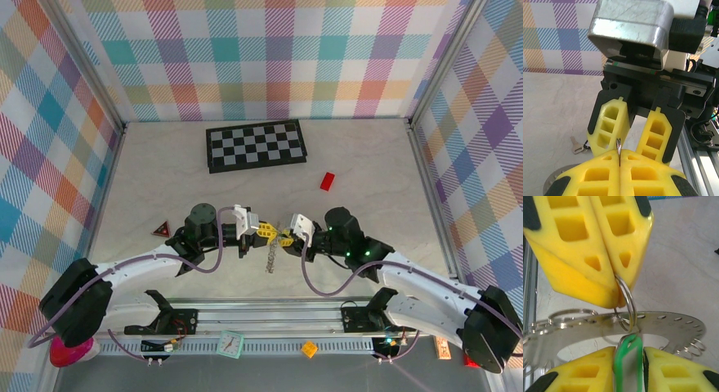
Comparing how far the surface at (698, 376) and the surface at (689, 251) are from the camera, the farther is the surface at (689, 251).
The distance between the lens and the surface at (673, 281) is 13.6 inches.
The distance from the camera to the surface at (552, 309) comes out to 11.7 inches.
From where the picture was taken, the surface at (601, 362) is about 2.8 inches away.
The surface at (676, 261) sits 15.2 inches from the camera.
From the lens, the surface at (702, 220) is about 20.7 inches away.
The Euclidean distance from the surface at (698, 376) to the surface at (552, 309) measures 11.1 inches.
